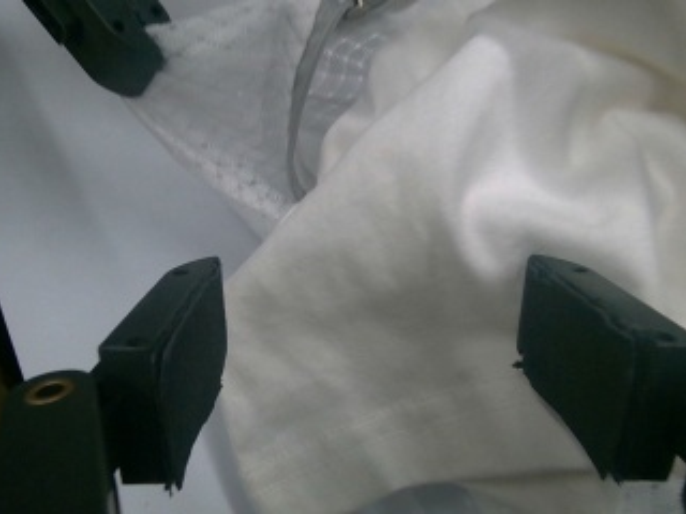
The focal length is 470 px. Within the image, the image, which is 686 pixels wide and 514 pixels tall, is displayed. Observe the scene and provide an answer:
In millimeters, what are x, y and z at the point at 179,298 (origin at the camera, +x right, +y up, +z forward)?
(-29, -7, 81)

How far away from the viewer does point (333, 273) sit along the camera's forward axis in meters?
0.100

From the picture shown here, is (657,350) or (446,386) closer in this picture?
(657,350)

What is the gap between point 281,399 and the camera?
112 millimetres

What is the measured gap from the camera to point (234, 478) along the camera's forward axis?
141 mm

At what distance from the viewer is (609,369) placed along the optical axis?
0.241 feet

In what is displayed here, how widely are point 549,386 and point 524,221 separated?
0.105 feet

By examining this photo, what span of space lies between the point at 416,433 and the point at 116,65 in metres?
0.132

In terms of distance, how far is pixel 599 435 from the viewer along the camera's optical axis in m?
0.075

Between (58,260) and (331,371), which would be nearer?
(331,371)

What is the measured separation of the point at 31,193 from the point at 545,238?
19.7 centimetres

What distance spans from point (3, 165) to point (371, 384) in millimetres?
192

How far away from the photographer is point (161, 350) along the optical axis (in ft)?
0.220

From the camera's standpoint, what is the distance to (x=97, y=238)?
18.1 centimetres

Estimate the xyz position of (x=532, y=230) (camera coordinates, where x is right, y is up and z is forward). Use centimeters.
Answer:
(3.8, 0.5, 9.4)

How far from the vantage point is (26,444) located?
2.12 inches

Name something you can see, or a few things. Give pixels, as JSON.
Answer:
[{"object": "zip track", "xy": [301, 82]}]

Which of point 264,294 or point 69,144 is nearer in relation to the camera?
point 264,294
